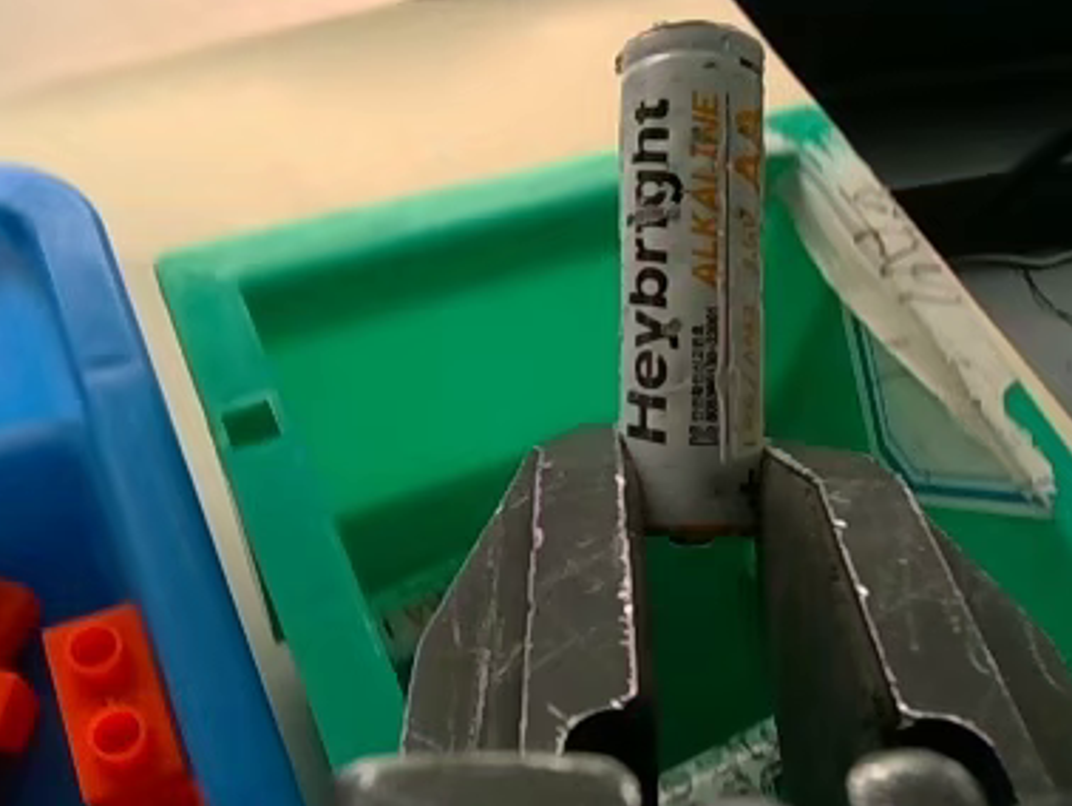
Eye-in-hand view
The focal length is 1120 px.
[request] How much jaw opening does the battery located at (x=687, y=276) require?
[reply] 1.3 centimetres
[request] How long do you think the battery located at (x=687, y=276) is?
[reply] 4.7 centimetres
[request] Depth comparison between the green bin located at (x=429, y=373) and the battery located at (x=687, y=276): which is farther?
[reply] The green bin
